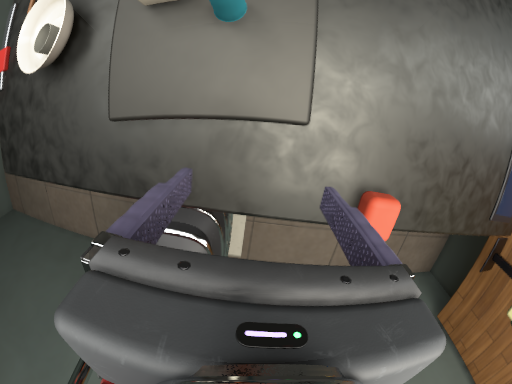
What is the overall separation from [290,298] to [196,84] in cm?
34.8

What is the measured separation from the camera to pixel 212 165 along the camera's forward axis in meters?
0.398

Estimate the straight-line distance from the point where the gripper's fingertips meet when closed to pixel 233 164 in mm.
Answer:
199

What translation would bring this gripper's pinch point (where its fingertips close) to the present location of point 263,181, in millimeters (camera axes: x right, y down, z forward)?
(12, -17, 201)

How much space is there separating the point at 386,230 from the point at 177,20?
21.76 inches

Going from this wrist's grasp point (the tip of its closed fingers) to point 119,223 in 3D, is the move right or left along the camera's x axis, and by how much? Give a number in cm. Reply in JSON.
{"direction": "left", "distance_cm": 7.5}

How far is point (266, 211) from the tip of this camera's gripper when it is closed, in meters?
0.229

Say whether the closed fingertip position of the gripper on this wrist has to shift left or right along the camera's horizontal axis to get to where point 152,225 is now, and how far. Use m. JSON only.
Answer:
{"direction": "left", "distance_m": 0.063}

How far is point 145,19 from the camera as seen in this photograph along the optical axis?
0.266 meters

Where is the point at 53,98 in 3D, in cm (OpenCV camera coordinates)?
(-48.6, -22.5, 32.8)

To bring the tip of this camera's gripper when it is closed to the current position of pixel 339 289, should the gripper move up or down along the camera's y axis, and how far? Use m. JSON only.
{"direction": "down", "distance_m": 0.037}

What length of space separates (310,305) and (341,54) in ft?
1.324

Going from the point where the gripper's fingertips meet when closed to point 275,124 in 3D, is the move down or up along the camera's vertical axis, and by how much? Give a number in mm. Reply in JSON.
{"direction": "up", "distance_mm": 115}

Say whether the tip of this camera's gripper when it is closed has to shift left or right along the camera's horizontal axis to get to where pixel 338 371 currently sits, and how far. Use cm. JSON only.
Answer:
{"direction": "right", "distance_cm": 1.8}

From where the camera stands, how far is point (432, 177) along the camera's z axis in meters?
0.401

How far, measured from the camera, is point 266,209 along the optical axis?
431 mm

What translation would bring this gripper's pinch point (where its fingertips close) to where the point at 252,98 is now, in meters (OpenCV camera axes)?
(-0.008, -0.147, 0.121)

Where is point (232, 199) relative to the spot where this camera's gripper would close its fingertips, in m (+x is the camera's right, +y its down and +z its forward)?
(-0.048, 0.018, 0.215)

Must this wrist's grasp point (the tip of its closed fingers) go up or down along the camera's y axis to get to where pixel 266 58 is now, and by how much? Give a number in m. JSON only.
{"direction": "up", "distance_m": 0.210}

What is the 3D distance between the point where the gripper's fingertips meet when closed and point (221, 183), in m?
0.214
